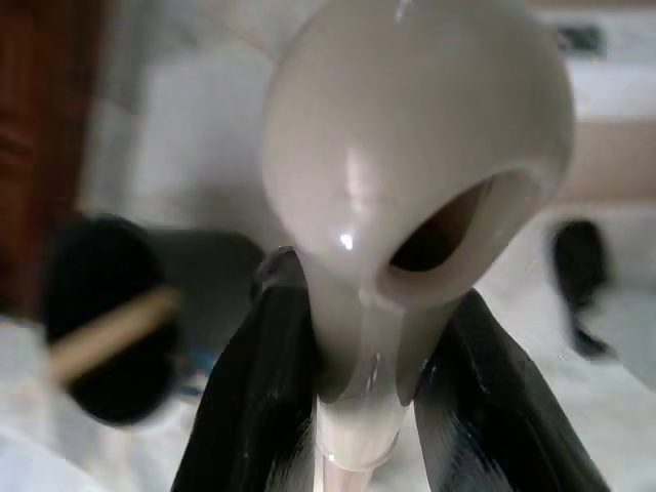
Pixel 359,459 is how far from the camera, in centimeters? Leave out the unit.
9.9
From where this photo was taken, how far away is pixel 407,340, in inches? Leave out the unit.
2.5
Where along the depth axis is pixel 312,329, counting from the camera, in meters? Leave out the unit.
0.067
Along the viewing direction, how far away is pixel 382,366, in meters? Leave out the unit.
0.067
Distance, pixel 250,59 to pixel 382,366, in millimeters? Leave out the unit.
808
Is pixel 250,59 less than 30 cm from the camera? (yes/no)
No.
